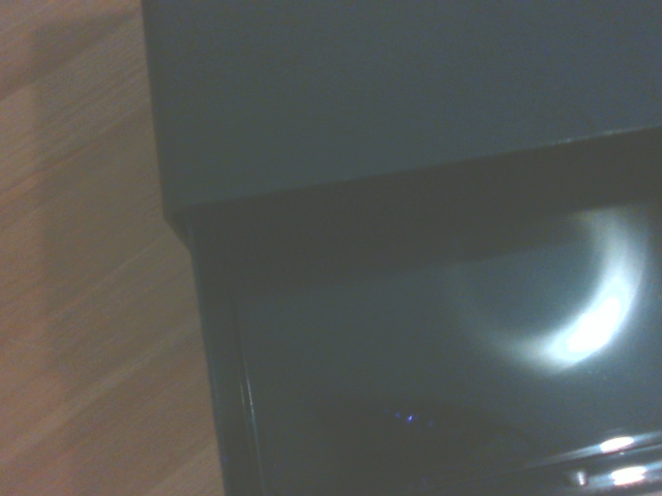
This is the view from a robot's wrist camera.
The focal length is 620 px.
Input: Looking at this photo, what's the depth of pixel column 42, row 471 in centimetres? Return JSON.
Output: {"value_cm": 27.5}
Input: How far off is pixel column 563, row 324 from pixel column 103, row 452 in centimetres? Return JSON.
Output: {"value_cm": 21.4}
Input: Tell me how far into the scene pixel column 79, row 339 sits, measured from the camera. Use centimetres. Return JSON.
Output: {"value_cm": 28.9}
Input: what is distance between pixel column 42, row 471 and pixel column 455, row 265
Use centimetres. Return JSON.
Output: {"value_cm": 20.6}
